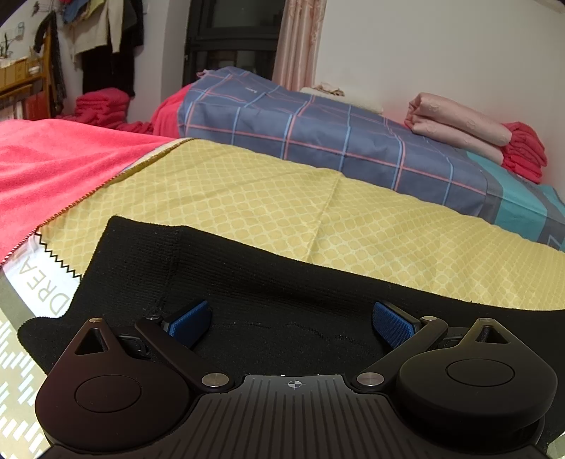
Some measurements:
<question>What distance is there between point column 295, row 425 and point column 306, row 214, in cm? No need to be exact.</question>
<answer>21 cm</answer>
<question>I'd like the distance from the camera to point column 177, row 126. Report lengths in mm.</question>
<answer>761 mm</answer>
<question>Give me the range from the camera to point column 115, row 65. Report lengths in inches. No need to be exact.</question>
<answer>47 in</answer>
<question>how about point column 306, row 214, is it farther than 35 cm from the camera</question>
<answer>nope</answer>
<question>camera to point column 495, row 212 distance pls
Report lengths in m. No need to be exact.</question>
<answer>0.66 m</answer>
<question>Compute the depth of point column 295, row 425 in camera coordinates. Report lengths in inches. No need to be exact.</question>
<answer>2 in</answer>
